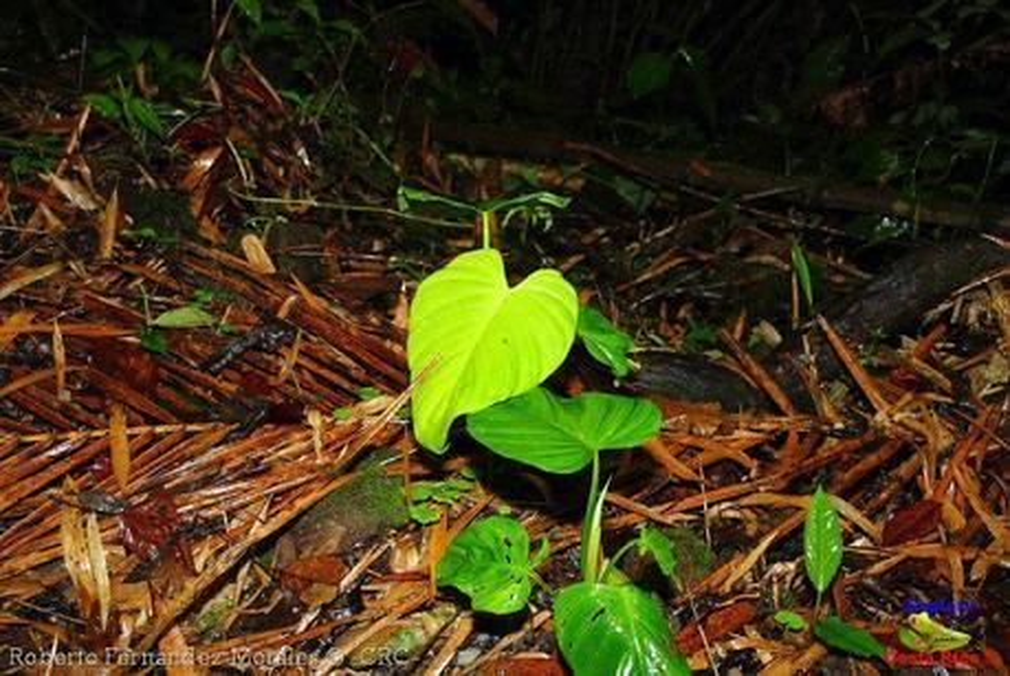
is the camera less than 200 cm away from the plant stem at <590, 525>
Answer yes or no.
Yes.
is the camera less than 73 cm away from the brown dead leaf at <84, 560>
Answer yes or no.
No.
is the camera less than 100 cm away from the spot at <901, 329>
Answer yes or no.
No.
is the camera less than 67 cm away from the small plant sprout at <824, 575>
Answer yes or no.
No.
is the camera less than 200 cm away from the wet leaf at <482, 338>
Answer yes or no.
Yes.
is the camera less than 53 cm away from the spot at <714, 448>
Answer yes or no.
No.
